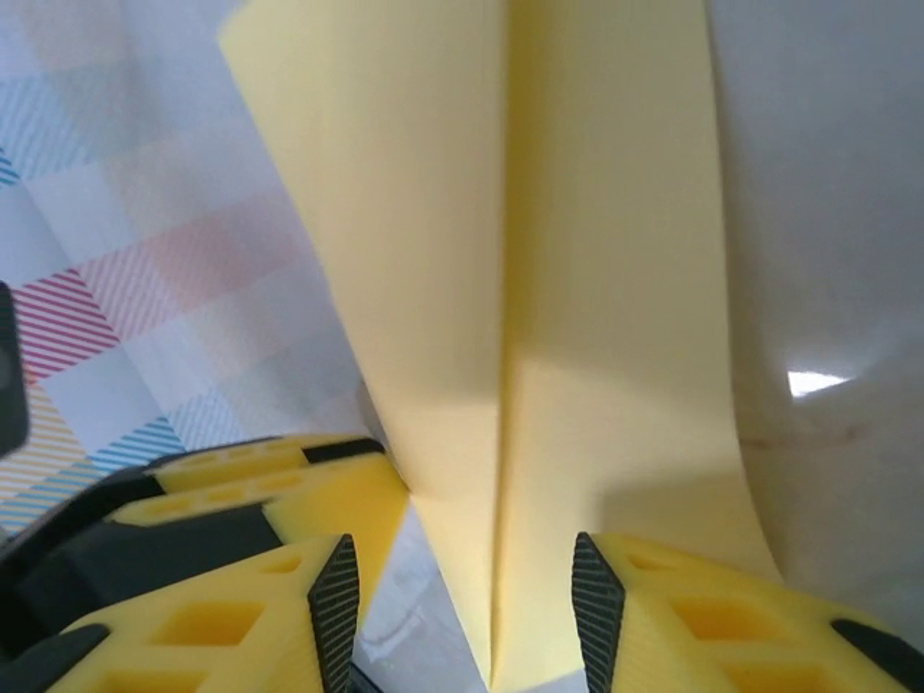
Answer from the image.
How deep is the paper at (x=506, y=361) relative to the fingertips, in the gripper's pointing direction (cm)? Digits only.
2.1

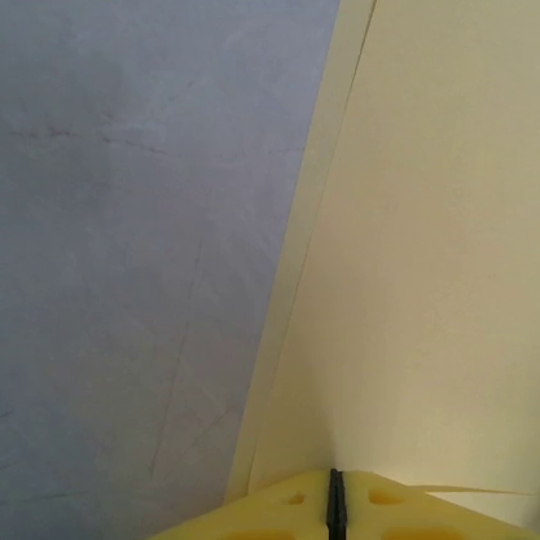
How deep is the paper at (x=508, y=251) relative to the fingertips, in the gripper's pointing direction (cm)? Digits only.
3.0

